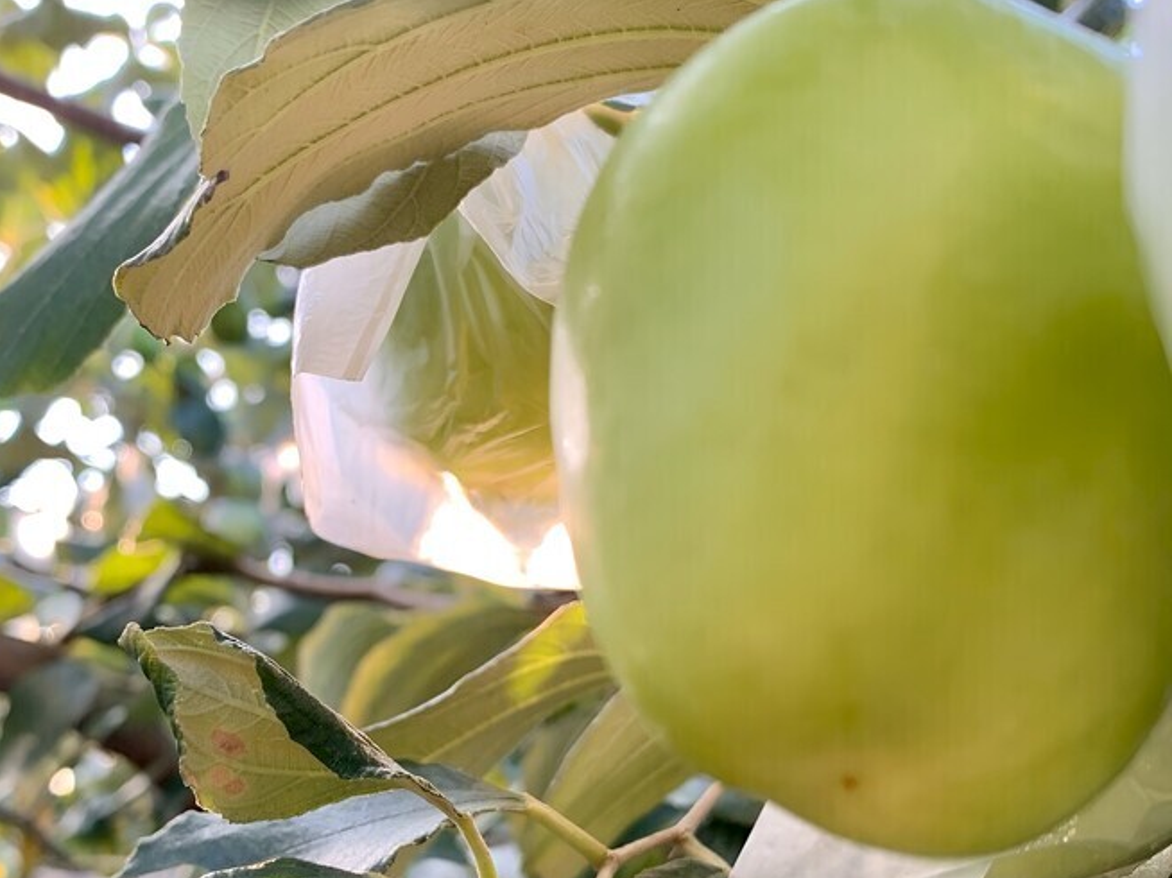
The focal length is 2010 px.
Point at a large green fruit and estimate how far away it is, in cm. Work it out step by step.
Position in the image: (470, 370)
Opposite edges: (436, 230), (502, 499)
Span in pixels = √((502 − 436)² + (499 − 230)²) = 277 px
Physical span ≈ 5.6 cm
Distance from the camera = focal length × physical span / span in pixels = 2010 × 5.6 / 277 = 40.6 cm
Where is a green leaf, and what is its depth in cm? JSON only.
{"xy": [457, 72], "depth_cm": 28.7}
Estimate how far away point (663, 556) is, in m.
0.23
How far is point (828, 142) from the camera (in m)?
0.23
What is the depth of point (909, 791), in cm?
23.1
